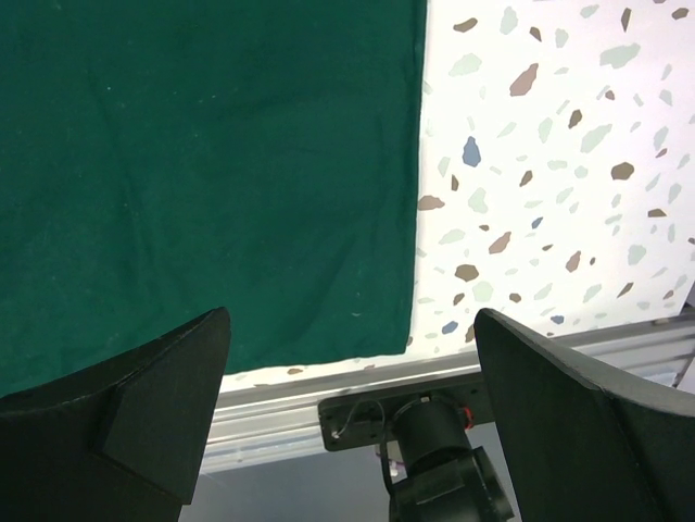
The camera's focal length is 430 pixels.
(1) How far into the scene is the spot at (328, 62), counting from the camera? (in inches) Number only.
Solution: 9.6
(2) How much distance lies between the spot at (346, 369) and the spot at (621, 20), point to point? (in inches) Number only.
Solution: 12.8
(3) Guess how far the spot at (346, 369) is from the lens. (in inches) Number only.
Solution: 15.2
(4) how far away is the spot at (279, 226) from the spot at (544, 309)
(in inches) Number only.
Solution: 9.9
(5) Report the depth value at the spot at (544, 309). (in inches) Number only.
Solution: 15.2
